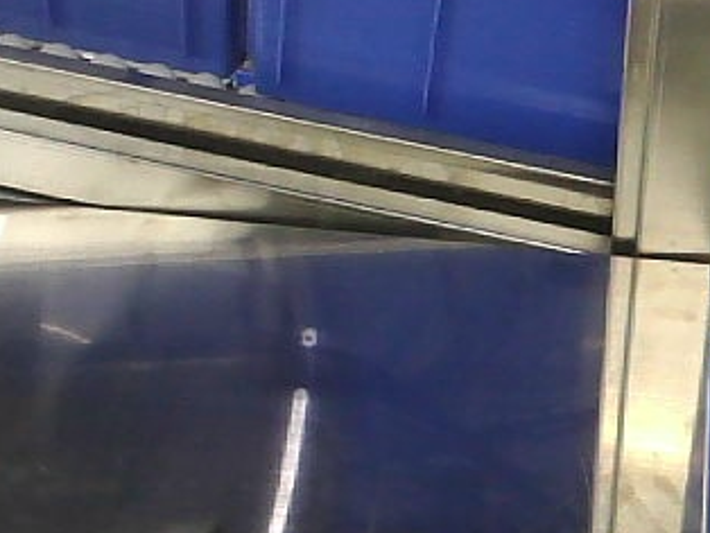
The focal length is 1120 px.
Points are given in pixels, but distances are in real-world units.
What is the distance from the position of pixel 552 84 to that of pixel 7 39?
40.1 cm

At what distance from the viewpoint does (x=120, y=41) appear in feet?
2.738

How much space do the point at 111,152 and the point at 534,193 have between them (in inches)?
10.41

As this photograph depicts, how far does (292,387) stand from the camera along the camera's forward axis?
0.551 meters

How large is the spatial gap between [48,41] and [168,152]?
0.605ft

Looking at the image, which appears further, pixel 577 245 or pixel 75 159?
pixel 75 159

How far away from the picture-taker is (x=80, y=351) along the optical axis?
0.587 metres

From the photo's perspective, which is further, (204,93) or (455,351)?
(204,93)

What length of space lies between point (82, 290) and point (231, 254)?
86mm

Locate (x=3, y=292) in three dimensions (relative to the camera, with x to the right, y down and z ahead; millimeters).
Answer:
(-191, 15, 642)

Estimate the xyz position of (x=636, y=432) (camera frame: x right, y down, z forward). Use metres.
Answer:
(0.129, 0.077, 0.502)

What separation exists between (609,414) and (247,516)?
174 millimetres

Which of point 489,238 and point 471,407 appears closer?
point 471,407

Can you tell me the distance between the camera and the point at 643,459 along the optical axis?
1.592 feet

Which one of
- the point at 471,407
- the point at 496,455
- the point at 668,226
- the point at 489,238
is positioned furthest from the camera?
the point at 489,238

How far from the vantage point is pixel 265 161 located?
0.744 metres

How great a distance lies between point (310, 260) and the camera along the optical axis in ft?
2.181

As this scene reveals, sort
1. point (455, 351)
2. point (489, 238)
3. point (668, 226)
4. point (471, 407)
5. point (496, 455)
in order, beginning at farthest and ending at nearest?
point (489, 238)
point (668, 226)
point (455, 351)
point (471, 407)
point (496, 455)

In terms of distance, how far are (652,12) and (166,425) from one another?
0.325 m

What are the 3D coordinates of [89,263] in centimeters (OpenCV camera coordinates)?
(-15.2, -0.1, 67.0)

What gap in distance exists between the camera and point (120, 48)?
0.837 meters

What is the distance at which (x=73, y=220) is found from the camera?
716 millimetres

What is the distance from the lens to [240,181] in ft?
2.321
